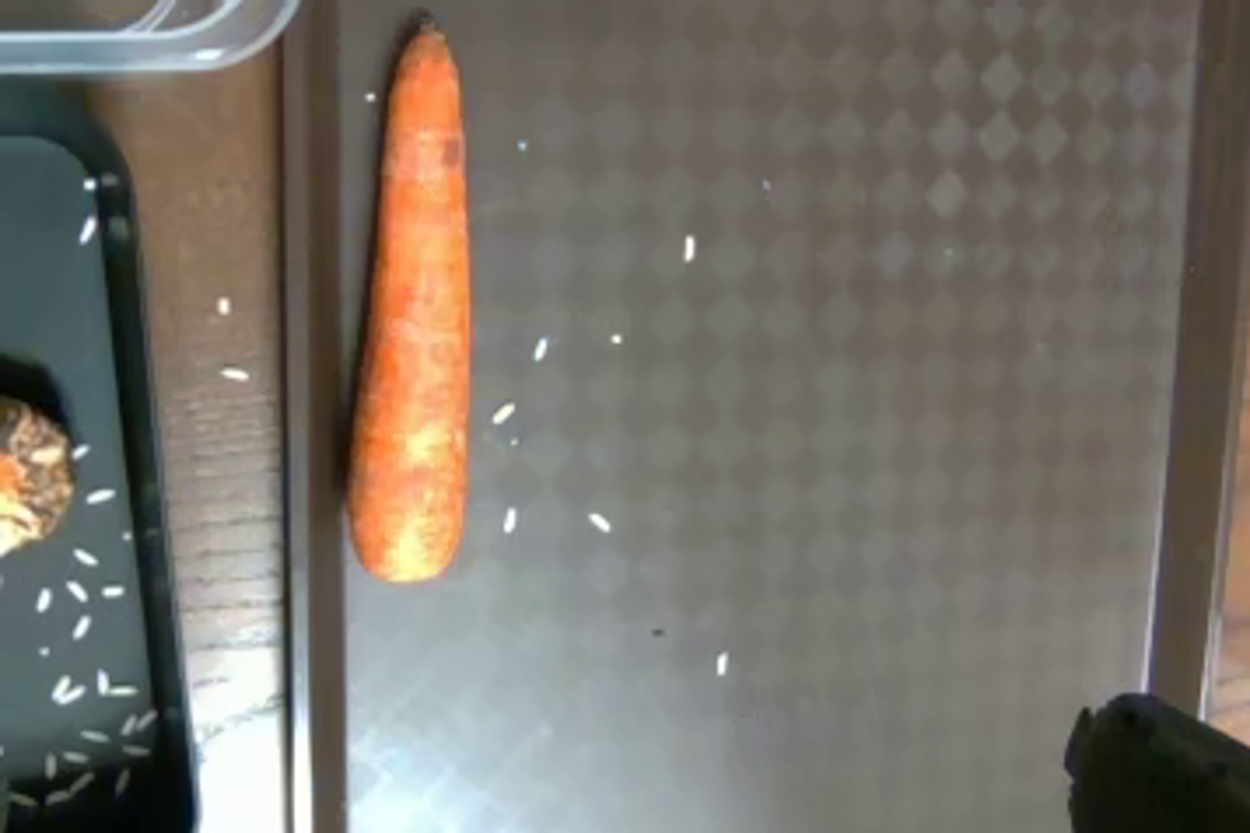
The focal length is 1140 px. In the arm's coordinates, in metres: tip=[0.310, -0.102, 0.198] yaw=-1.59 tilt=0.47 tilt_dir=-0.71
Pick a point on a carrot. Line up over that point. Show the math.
Carrot: at (411, 411)
Going straight down, the gripper lands at: (293, 417)
Error right in the image ≈ 0.026 m
Error up in the image ≈ 0.003 m
Image right, in the arm's axes = (cos(yaw), sin(yaw)) = (cos(-1.59), sin(-1.59)) = (-0.019, -1.000)
Image up, in the arm's axes = (-sin(yaw), cos(yaw)) = (1.000, -0.019)
Move = error right × image right + error up × image up = 0.026 × (-0.019, -1.000) + 0.003 × (1.000, -0.019) = (0.003, -0.026) m
Target = tip + move = (0.310, -0.102) + (0.003, -0.026) = (0.313, -0.128) m
Length of the move = √(0.003² + (-0.026)²) = 0.026 m
Lined up before moving (within 0.02 m)? 0.026 ≥ 0.02, so no
